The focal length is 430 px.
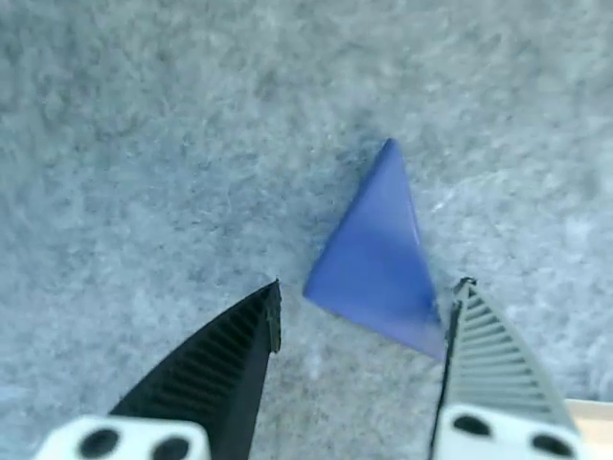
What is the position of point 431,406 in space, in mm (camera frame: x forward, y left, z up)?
(138, -40, -56)

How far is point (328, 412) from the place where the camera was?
13.9 cm

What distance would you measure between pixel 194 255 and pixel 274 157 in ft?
0.12

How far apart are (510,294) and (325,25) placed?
9.0 centimetres

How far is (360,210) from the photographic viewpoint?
4.24 inches

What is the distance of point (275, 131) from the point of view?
0.371 feet

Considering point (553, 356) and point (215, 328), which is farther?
point (553, 356)

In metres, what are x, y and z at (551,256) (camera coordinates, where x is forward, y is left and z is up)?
(0.122, -0.069, -0.008)

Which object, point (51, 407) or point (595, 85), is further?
point (51, 407)

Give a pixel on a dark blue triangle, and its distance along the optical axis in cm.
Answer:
(379,252), 11.1 cm

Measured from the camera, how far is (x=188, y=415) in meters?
0.08

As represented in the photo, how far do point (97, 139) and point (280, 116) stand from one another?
49 mm

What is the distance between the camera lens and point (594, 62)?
106 mm

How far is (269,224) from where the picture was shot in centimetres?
12.1

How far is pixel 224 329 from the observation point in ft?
0.35

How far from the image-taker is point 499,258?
0.12 metres

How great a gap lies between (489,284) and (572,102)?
52 millimetres
